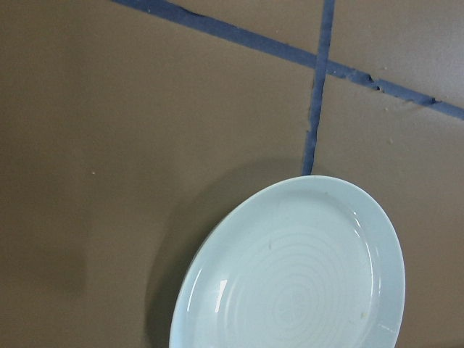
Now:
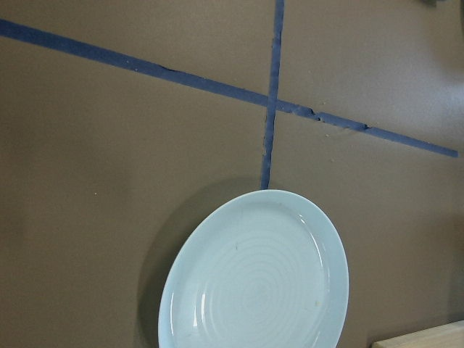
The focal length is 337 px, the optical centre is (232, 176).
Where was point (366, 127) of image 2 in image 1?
[433, 101]
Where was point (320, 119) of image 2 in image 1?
[379, 88]
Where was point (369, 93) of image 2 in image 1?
[439, 59]
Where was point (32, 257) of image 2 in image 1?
[9, 253]
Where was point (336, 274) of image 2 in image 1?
[389, 281]
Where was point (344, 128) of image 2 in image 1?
[407, 101]
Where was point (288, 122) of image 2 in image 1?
[340, 90]
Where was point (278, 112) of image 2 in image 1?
[328, 76]
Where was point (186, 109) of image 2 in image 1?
[213, 67]
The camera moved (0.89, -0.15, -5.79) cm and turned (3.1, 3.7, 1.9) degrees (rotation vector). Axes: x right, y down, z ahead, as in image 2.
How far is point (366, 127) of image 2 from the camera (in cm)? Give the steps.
In image 1: (433, 101)
Lens distortion: small
Without the rotation = (433, 101) rotated by (-3.1, -3.7, -1.9) degrees = (400, 116)
Shift in x = 400 - 366 = 34 px
Pixels from centre = 400 - 232 = 168 px
Depth = (focal length * move right - pixels from centre * move ahead) / shift = (337 * 0.89 - 168 * (-5.79)) / 34 = (299.93 - (-972.72)) / 34 = 1272.65 / 34 = 37.4 cm
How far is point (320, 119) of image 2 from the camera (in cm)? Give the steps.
In image 1: (379, 88)
Lens distortion: small
Without the rotation = (379, 88) rotated by (-3.1, -3.7, -1.9) degrees = (350, 105)
Shift in x = 350 - 320 = 30 px
Pixels from centre = 350 - 232 = 118 px
Depth = (focal length * move right - pixels from centre * move ahead) / shift = (337 * 0.89 - 118 * (-5.79)) / 30 = (299.93 - (-683.22)) / 30 = 983.15 / 30 = 32.8 cm
